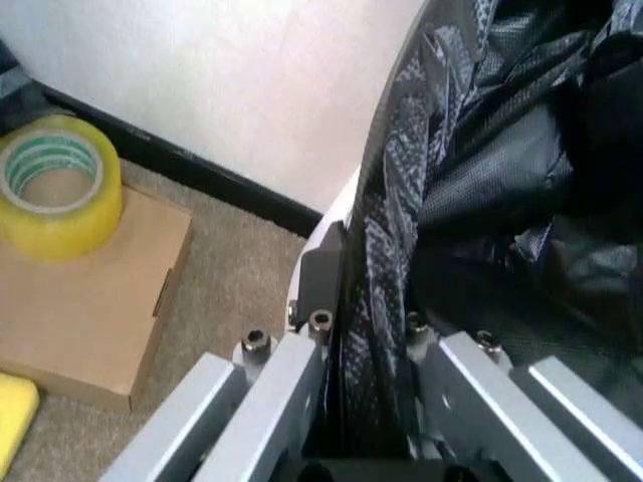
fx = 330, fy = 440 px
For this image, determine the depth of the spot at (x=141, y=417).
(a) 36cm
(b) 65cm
a
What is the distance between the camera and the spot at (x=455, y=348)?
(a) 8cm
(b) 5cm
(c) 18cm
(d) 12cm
a
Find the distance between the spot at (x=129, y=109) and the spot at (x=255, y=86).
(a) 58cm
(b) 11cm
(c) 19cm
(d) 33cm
c
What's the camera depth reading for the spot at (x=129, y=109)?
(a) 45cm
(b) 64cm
a
